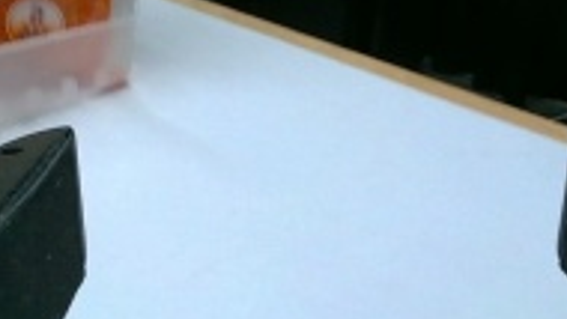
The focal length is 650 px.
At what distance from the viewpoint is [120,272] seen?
279 mm

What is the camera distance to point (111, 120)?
39.6 centimetres

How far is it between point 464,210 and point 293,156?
100 millimetres

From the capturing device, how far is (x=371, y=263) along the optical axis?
0.30 meters

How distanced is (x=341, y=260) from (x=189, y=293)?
0.07 m

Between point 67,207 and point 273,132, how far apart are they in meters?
0.32

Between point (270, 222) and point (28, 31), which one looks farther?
point (28, 31)

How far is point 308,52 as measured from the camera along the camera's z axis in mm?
537

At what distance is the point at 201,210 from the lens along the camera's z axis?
325 mm

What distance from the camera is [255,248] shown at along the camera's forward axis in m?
0.30

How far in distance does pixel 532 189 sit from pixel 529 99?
1.96 m

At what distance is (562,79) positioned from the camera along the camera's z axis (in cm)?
215.0

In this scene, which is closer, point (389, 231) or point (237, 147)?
point (389, 231)

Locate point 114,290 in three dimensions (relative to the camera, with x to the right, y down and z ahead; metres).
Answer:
(-0.069, 0.054, 0.269)

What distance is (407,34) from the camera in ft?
6.55

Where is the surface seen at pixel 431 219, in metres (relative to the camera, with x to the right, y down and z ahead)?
(0.076, 0.030, 0.340)

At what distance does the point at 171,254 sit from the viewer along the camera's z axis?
0.960 ft

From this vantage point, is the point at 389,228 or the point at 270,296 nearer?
the point at 270,296

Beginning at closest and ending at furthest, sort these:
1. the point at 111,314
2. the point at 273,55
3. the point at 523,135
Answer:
the point at 111,314
the point at 523,135
the point at 273,55

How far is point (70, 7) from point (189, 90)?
9.6 centimetres

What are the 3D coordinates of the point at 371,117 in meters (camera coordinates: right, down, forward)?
(0.059, -0.029, 0.439)

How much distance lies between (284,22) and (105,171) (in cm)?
153.5

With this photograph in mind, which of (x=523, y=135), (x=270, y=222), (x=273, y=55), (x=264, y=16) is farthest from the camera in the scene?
(x=264, y=16)
